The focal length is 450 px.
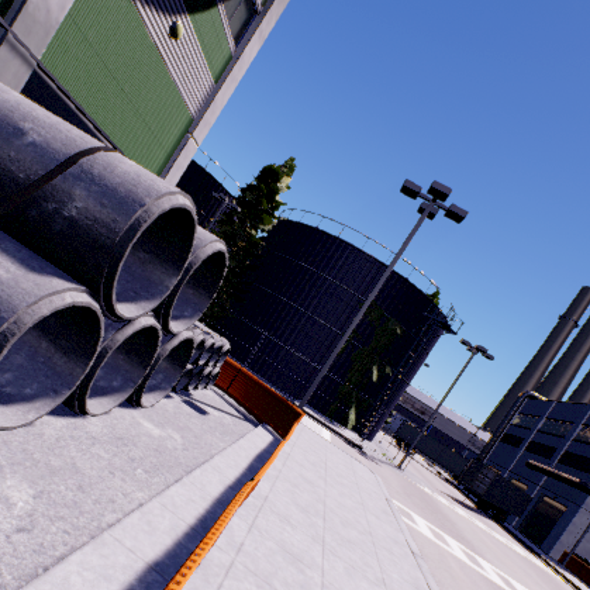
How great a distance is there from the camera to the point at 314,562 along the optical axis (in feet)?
21.2

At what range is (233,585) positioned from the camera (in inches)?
178

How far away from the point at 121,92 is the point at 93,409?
10.1 m

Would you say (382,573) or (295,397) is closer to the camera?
(382,573)

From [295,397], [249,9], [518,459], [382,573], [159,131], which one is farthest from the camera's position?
[518,459]

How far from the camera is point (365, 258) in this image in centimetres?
3536

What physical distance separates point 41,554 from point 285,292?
3263cm

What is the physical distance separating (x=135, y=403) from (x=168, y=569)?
5.03 m

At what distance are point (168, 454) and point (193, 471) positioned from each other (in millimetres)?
714

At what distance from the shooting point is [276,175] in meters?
39.3

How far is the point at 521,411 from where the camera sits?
62.7 meters

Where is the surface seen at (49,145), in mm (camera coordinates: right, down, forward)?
(-3175, -1881, 5827)

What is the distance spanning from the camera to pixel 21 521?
3674 mm

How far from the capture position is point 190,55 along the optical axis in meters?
15.6

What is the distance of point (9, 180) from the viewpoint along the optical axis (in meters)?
5.63

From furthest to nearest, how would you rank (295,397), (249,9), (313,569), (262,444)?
1. (295,397)
2. (249,9)
3. (262,444)
4. (313,569)

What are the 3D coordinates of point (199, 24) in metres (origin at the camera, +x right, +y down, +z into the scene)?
(-3.13, -8.36, 15.26)

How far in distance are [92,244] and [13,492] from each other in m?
2.93

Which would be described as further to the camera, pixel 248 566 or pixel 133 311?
pixel 133 311

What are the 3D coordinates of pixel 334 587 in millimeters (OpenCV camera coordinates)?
(560, 4217, 6035)

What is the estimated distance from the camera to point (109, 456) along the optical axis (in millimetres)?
5959

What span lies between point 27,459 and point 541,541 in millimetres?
49585

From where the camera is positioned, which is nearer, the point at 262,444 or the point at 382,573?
the point at 382,573
